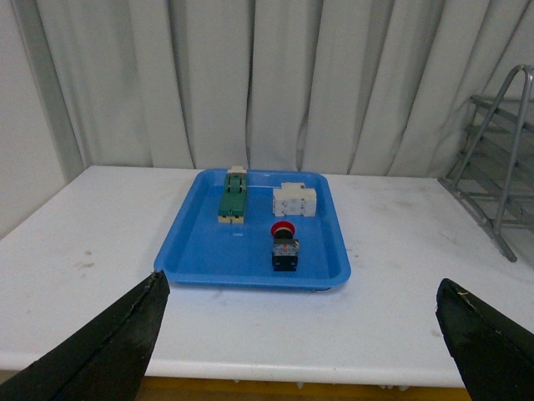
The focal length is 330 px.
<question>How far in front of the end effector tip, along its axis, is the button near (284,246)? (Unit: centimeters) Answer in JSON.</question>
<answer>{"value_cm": 30.9}</answer>
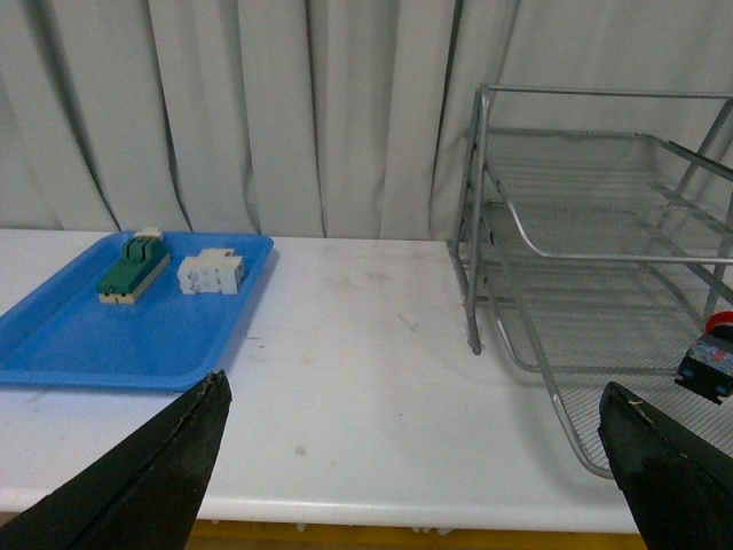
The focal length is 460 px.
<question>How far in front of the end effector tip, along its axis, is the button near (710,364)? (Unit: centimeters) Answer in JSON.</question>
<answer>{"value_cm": 17.3}</answer>
